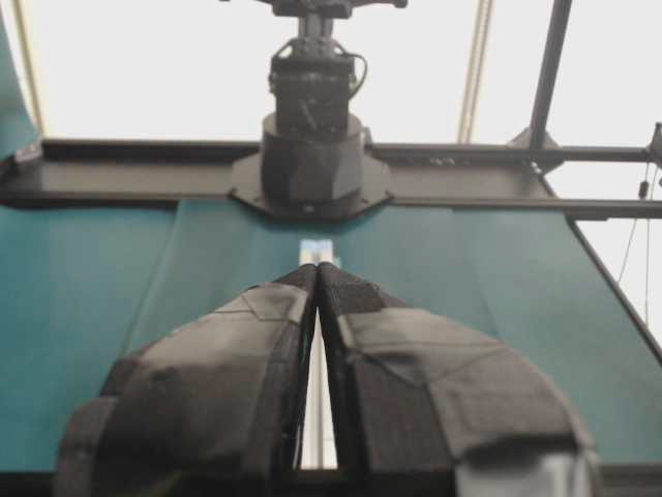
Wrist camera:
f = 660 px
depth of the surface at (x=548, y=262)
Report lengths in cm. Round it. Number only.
70
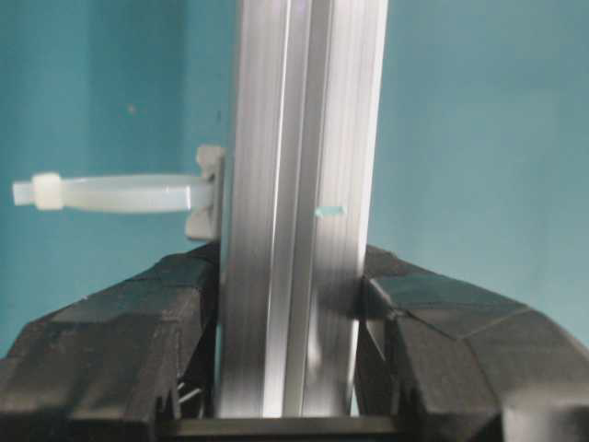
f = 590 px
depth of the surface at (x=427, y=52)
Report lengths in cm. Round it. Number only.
33
